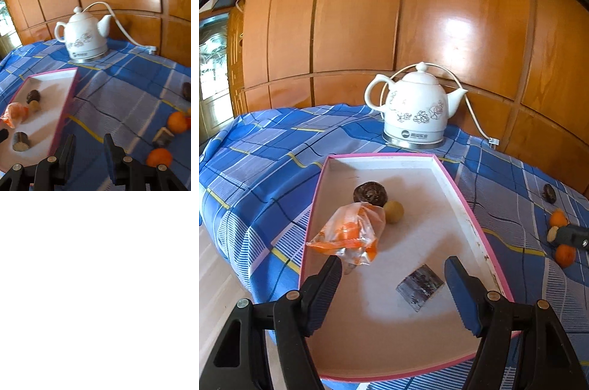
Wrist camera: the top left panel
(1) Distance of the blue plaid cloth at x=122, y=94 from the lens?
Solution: about 26.3 cm
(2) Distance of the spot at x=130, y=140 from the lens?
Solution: about 18.7 cm
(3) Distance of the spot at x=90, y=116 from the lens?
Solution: about 22.5 cm
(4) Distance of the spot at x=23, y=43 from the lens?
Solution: about 121.4 cm
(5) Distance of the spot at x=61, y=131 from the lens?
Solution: about 20.5 cm
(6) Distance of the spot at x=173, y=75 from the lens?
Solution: about 29.1 cm
